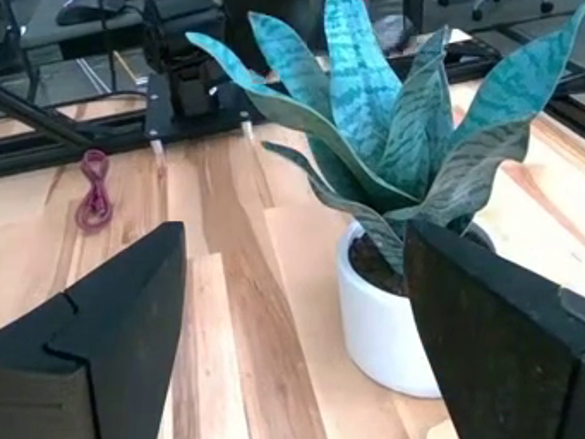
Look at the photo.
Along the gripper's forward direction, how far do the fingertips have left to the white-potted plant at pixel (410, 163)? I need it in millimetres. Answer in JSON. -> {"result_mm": 159}
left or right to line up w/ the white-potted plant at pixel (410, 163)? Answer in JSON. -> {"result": "right"}
